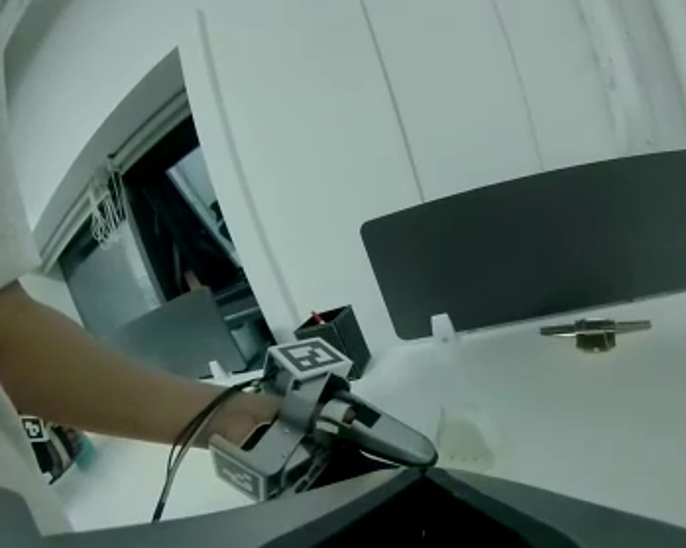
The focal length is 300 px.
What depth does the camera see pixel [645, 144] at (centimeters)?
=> About 40.0 cm
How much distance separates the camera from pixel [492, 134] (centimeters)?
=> About 61.0 cm
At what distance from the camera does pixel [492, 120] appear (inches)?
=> About 23.7 in
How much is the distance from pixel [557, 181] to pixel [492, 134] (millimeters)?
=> About 310 mm
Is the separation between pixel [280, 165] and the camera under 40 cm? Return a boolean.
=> False
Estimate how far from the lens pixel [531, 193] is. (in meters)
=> About 0.386 m
